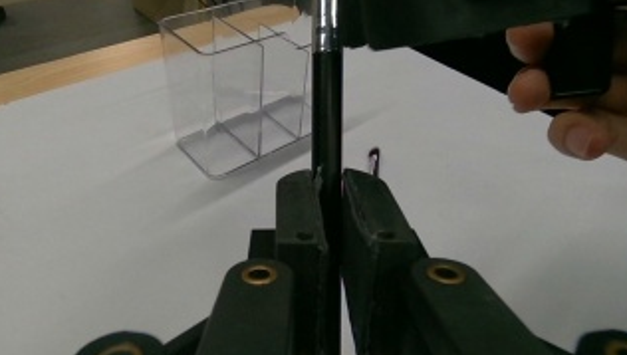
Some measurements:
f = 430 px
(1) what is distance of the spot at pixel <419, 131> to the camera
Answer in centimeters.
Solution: That's 38.7 cm.
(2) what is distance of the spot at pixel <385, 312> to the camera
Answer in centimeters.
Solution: That's 7.9 cm.
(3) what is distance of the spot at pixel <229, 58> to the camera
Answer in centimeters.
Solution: That's 25.9 cm.
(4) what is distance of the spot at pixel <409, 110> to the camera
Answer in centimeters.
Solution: That's 41.3 cm.
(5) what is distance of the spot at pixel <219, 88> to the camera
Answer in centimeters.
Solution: That's 26.7 cm.
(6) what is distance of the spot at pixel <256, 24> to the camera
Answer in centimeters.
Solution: That's 33.1 cm.
